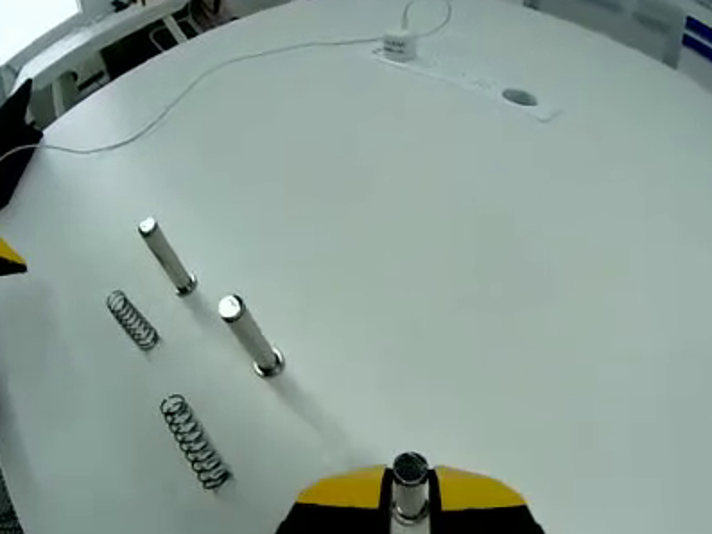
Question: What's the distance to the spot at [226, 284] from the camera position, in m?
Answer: 0.235m

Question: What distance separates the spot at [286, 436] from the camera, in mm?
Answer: 172mm

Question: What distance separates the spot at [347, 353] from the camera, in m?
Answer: 0.198m

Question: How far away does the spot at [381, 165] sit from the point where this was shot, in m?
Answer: 0.296m

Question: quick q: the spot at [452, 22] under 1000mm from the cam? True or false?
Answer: true

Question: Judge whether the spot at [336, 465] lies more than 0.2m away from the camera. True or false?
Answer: false

